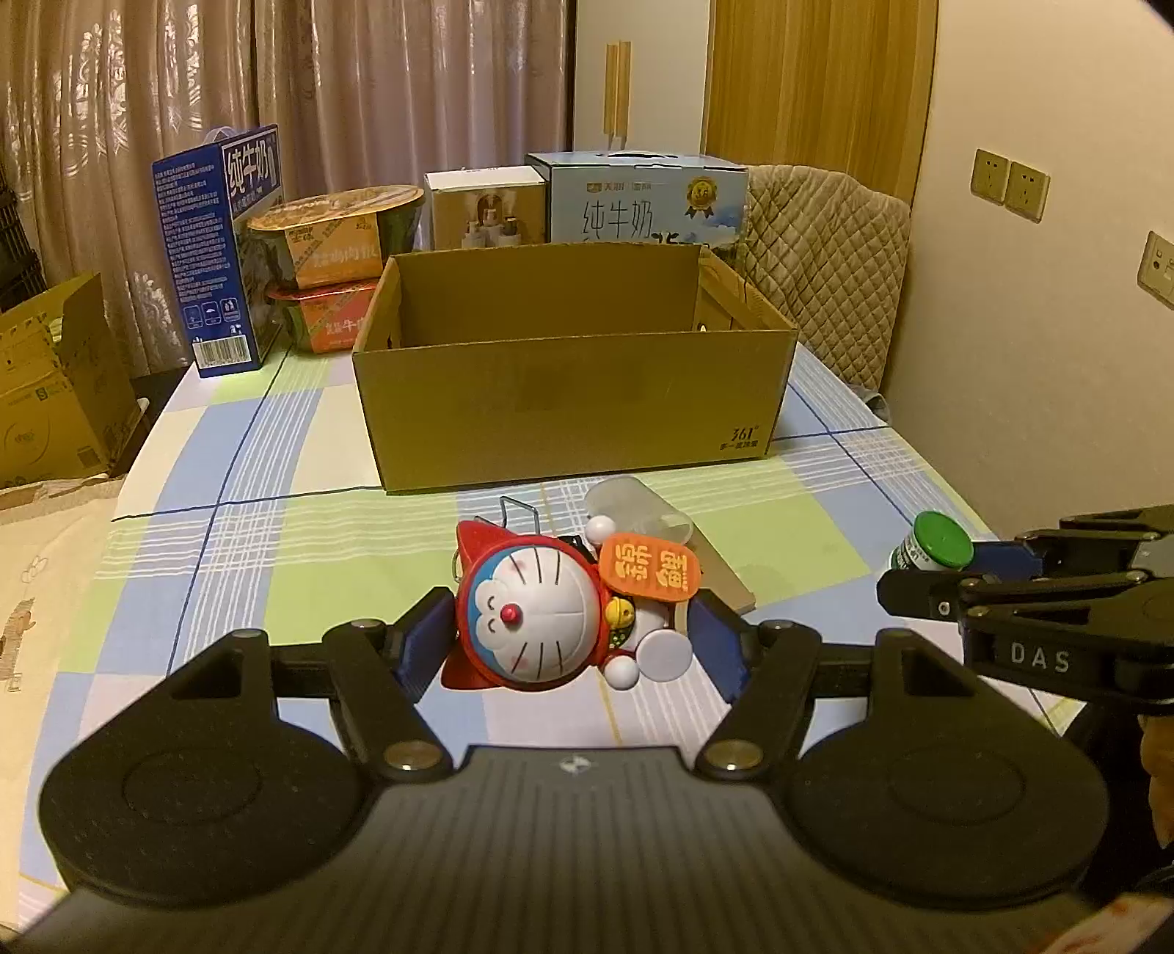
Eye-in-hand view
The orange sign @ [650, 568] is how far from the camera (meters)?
~0.148 m
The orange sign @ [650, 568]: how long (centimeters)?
~3.0 cm
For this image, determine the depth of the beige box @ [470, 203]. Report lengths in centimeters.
~55.4 cm
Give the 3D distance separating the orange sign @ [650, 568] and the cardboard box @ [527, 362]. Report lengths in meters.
~0.246 m
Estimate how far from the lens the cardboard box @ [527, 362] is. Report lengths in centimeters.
~36.8 cm
